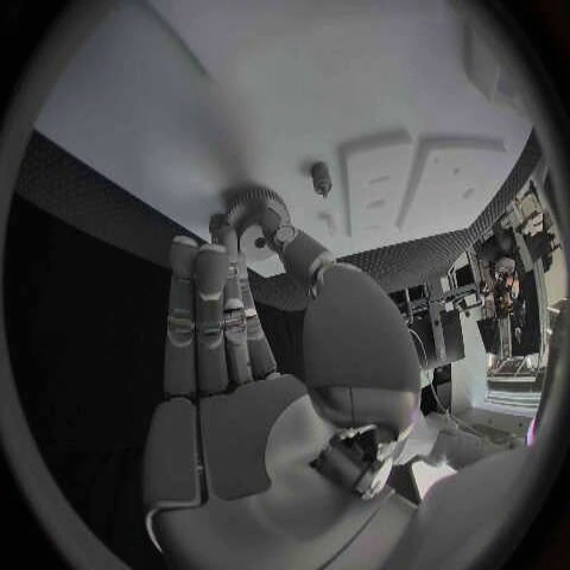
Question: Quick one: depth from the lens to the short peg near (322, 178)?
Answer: 9.9 cm

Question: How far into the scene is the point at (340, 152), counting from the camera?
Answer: 9.2 cm

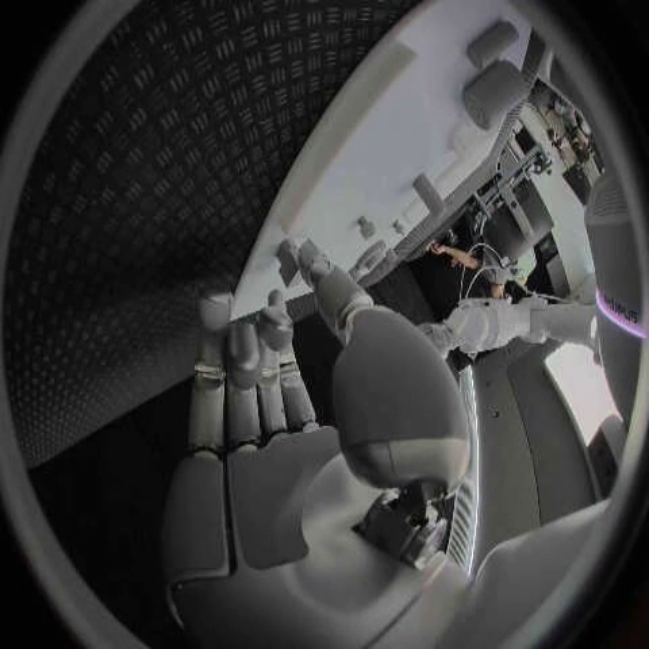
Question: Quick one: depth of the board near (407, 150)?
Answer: 9.5 cm

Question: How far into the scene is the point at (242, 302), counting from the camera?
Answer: 16.5 cm

